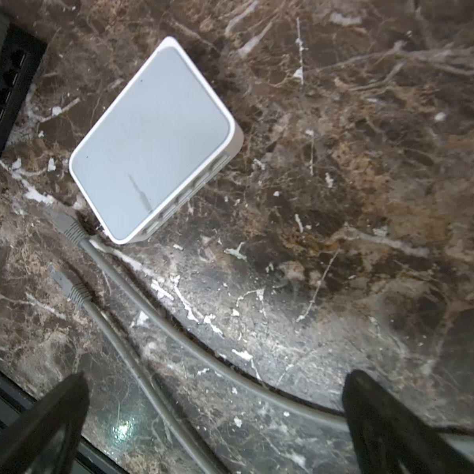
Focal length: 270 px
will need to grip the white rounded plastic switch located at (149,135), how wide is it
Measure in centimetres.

About 10.5 centimetres, judging by the image.

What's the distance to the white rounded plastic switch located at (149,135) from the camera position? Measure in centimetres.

Maybe 15.9 centimetres.

